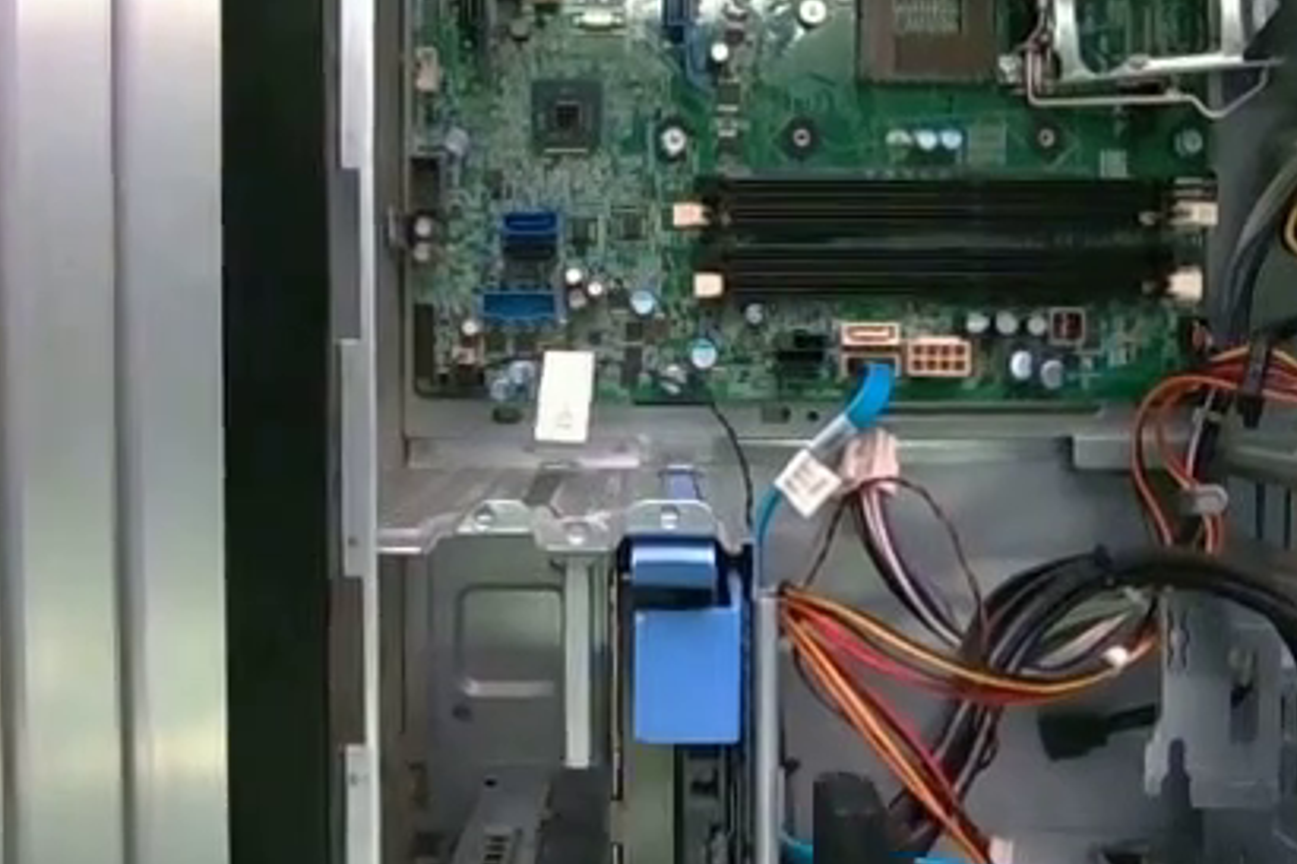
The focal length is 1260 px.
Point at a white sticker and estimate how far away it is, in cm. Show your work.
Pixel: (561, 371)
Edge pixels: (562, 440), (568, 352)
Size in the image = √((568 - 562)² + (440 - 352)²) = 88 px
True size ≈ 2.4 cm
Depth = focal length × true size / size in the image = 1260 × 2.4 / 88 = 34.4 cm
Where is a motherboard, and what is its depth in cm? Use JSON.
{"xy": [738, 153], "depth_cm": 38.2}
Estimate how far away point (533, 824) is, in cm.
39.0
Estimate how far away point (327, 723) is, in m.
0.230
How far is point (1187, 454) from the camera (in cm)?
37.0
